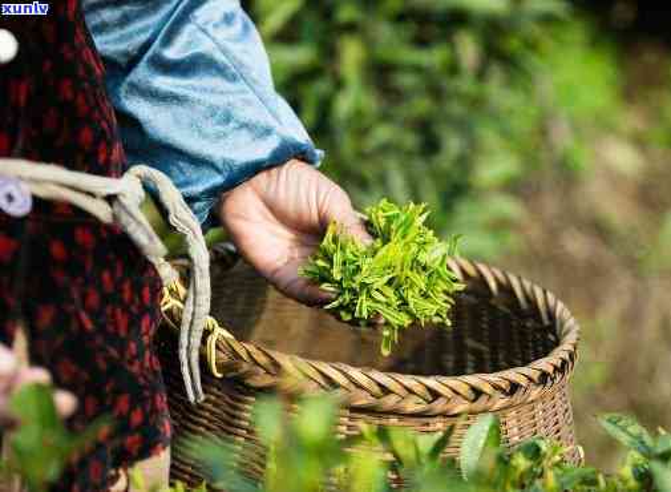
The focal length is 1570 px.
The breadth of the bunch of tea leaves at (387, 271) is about 10.0 cm.
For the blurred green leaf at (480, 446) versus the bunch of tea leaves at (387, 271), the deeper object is the bunch of tea leaves.
